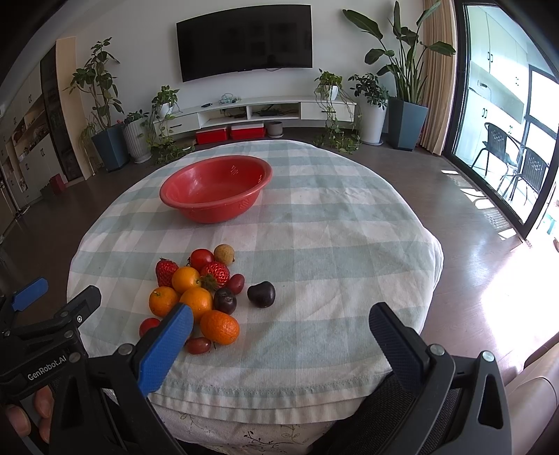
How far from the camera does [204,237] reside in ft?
1.04

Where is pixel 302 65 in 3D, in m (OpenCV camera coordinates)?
(0.219, -1.758, 1.572)

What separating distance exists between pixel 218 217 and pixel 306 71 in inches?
87.10

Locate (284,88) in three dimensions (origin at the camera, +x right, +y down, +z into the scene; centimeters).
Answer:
(4.8, -161.2, 181.2)

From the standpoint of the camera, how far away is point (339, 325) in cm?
20.9

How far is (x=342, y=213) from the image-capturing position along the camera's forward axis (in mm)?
343

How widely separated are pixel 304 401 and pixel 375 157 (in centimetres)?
195.8

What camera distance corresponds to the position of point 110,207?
405 millimetres

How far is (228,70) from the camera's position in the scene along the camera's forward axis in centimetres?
158.8

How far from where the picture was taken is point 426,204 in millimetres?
1192

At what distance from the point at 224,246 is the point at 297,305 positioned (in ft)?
0.38

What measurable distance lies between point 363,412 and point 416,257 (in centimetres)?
22.2

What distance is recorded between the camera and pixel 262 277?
0.860 feet

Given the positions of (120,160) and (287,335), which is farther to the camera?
(120,160)

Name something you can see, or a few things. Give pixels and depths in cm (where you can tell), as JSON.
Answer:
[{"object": "small brown longan", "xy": [223, 253], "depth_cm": 26.1}, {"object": "glass door", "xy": [506, 122]}, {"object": "red colander bowl", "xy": [215, 189], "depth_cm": 40.8}, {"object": "green-and-white checked cloth", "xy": [332, 224], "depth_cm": 32.2}]

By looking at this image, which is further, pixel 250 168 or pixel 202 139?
pixel 202 139

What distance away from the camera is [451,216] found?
3.623ft

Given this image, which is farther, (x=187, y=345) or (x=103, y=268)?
(x=103, y=268)
